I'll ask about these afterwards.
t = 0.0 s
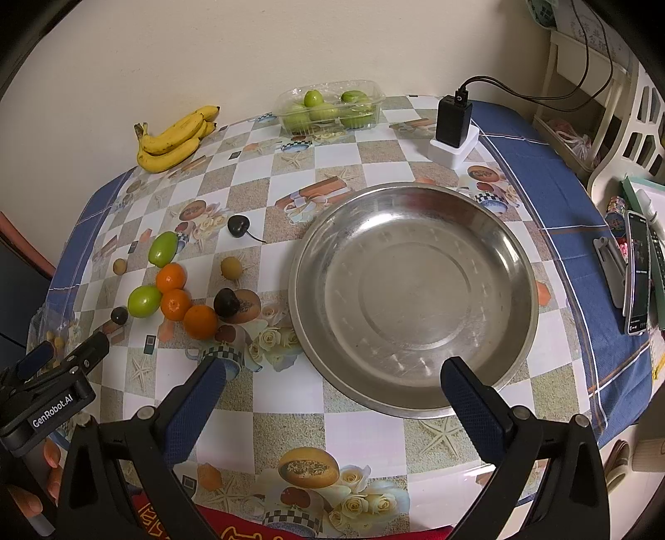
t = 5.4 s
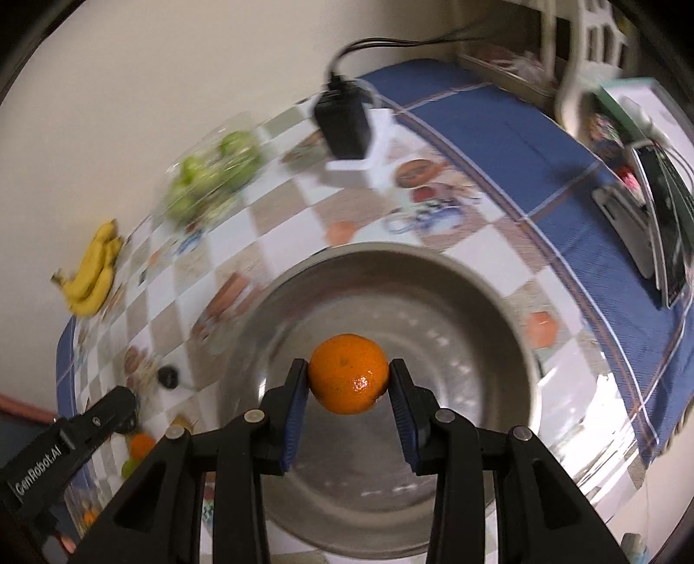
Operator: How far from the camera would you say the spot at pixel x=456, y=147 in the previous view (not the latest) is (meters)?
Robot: 0.29 meters.
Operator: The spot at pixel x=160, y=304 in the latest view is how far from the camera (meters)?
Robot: 0.30 meters.
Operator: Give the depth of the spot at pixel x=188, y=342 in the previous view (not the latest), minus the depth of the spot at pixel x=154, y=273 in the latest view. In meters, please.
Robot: -0.08 meters.
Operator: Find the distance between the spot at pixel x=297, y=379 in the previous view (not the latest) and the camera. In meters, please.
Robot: 0.22 meters.
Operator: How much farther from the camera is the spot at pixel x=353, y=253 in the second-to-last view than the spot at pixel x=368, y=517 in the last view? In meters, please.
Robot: 0.11 meters.
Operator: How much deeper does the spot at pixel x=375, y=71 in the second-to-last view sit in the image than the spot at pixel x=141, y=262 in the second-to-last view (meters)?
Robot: 0.07 meters.
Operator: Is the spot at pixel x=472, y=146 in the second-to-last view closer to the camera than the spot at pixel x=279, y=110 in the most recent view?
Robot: Yes.
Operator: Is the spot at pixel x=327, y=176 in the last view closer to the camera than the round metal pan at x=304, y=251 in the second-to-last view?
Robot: No.
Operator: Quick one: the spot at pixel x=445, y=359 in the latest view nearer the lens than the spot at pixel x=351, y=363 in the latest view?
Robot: No.
